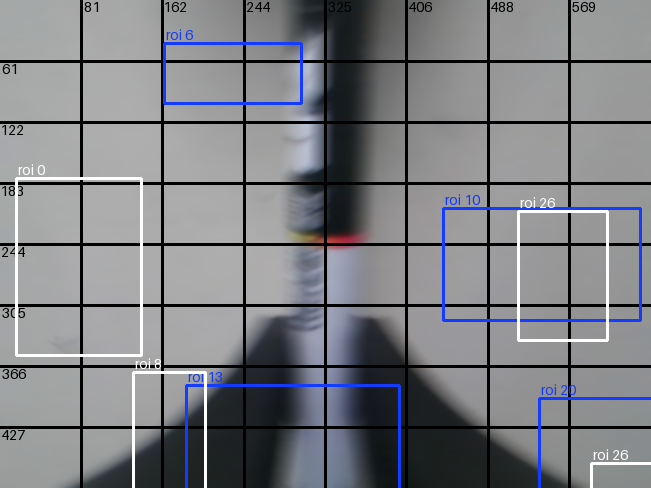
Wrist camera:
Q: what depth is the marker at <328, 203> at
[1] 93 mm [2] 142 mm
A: 1
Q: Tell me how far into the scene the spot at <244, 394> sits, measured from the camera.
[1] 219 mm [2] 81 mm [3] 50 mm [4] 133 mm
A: 2
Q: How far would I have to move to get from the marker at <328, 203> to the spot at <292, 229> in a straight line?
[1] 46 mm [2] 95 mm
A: 1
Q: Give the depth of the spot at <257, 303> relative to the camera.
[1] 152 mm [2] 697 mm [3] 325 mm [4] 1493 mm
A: 1
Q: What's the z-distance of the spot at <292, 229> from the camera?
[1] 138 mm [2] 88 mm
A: 1
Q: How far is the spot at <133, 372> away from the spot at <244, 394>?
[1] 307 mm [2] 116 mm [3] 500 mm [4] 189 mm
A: 2
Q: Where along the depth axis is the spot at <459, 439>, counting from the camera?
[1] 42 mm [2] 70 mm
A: 2
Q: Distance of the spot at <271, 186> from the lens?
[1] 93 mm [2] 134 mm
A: 2
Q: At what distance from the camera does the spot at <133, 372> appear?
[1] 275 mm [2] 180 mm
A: 2
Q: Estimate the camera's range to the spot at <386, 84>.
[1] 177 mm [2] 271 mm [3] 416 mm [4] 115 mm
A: 4
